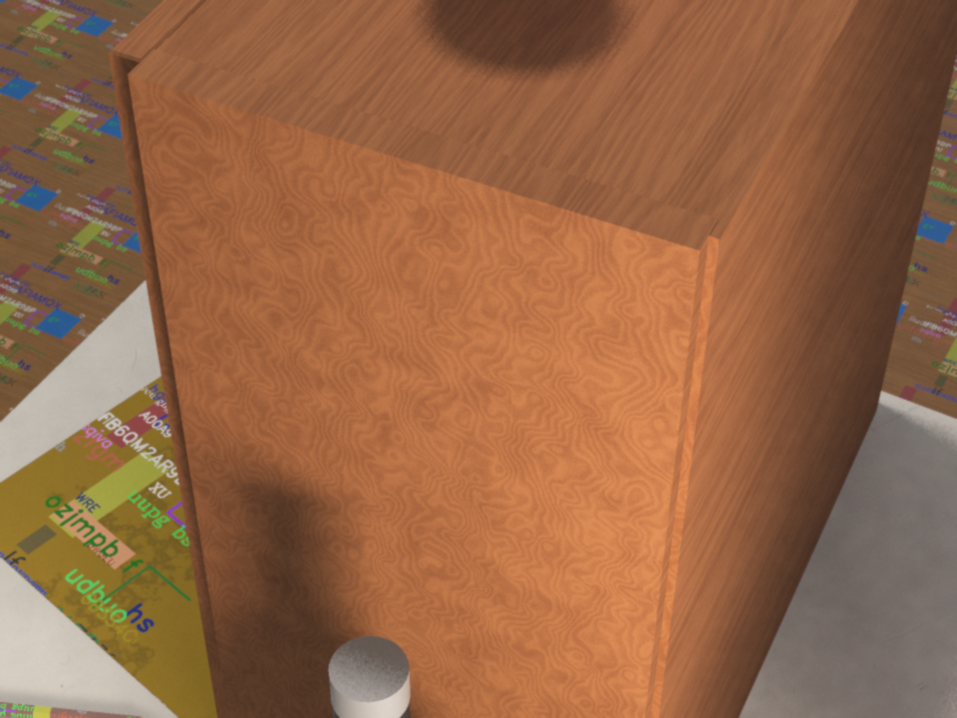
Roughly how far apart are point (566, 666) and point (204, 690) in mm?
342

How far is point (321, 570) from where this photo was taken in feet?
2.637

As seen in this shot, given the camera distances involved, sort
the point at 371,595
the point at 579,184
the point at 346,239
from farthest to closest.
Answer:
the point at 371,595 → the point at 346,239 → the point at 579,184

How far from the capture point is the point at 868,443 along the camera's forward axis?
1184mm

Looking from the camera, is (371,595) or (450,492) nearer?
(450,492)

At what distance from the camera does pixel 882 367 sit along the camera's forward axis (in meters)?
1.156

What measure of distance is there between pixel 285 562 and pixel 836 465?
0.407 meters

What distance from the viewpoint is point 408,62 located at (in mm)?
658

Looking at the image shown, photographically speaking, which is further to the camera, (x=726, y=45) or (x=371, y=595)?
(x=371, y=595)

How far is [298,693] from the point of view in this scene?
882mm

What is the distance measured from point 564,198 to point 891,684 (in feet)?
1.794

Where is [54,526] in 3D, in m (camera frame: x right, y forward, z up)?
(-0.257, 1.132, -0.101)

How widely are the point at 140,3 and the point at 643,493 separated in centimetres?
264.1

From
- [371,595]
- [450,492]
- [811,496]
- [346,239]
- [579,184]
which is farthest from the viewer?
[811,496]

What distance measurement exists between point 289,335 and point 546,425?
4.20 inches

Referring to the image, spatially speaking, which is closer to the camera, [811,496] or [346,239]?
[346,239]

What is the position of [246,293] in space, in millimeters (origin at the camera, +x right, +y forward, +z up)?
(-87, 702, 25)

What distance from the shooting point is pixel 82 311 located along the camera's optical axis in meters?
2.620

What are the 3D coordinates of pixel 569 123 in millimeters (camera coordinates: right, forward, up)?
(31, 634, 80)

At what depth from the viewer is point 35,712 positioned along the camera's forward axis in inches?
40.50

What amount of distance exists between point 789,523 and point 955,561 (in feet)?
0.632

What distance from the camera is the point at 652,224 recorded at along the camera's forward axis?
1.955 feet

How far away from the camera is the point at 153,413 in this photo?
119.9 centimetres
